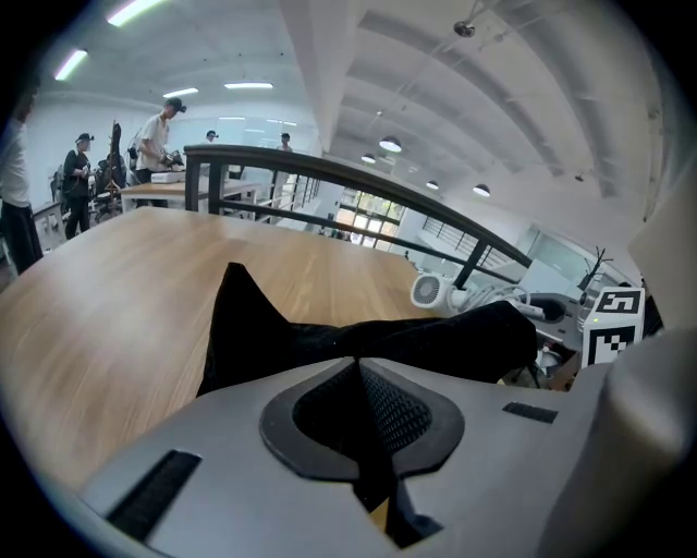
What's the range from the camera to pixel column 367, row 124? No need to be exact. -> I'd say 450 cm.
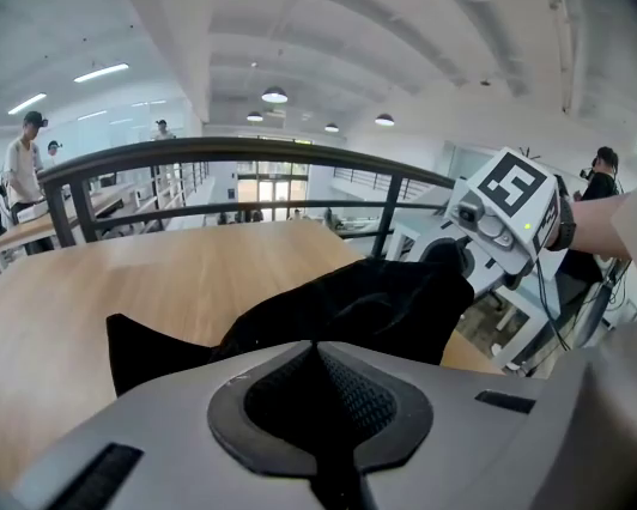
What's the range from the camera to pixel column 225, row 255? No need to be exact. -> I'd say 37 cm.
